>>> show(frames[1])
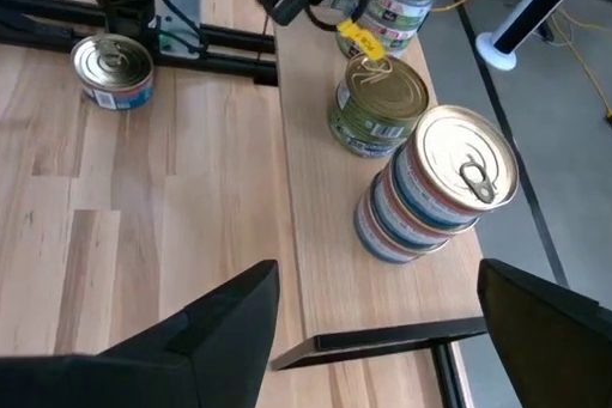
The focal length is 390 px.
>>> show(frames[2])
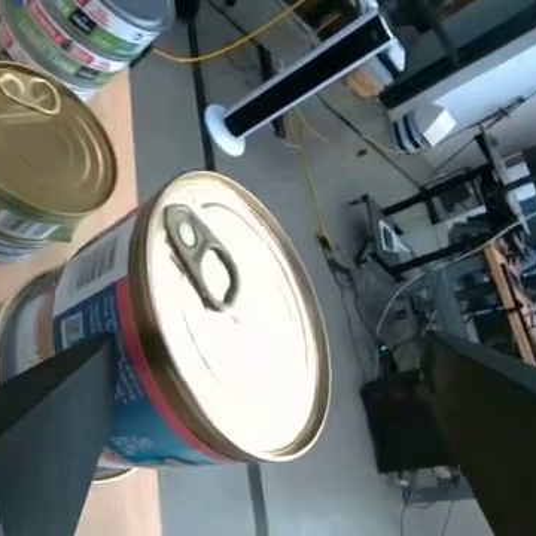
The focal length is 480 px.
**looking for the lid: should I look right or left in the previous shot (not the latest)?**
right

